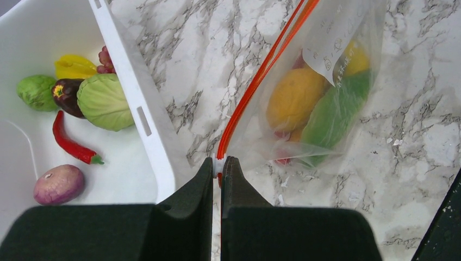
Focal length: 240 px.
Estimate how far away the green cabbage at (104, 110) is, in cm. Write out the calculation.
Real size ≈ 9.0 cm
Endpoints: (92, 76), (112, 130)
Size in the image = √((112 - 92)² + (130 - 76)²) = 58 px
Depth = focal length · real size / size in the image = 240 · 9.0 / 58 = 37.2 cm
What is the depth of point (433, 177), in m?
0.30
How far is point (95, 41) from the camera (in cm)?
46.6
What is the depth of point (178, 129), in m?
0.41
